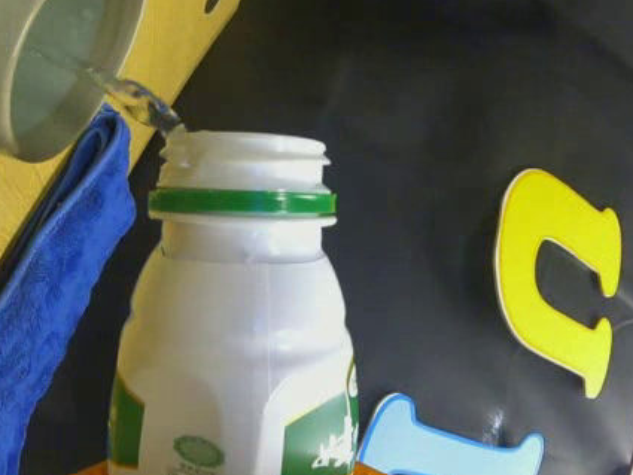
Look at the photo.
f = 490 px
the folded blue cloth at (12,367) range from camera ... 232 millimeters
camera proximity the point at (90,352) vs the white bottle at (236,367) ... The white bottle at (236,367)
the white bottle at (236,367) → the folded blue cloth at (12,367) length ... 236 millimeters
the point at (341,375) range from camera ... 90 millimeters
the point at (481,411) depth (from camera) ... 529 millimeters
